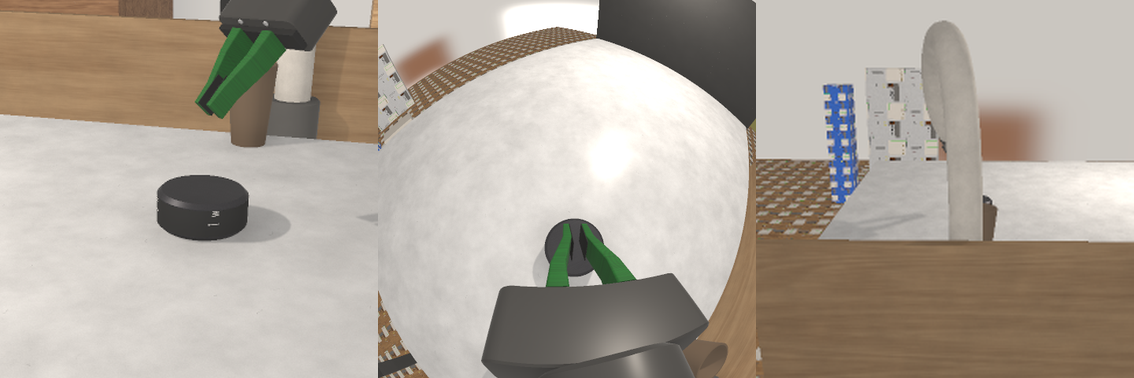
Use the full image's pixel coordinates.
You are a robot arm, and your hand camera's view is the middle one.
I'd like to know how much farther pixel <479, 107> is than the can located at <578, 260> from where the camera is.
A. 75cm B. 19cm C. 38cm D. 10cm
B.

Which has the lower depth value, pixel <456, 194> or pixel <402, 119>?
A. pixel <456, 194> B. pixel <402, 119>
A.

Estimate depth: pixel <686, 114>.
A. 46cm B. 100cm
A.

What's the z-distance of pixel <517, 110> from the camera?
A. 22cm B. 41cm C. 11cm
B.

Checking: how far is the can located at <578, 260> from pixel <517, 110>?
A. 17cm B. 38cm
B.

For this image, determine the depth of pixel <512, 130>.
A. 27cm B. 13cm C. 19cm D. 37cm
D.

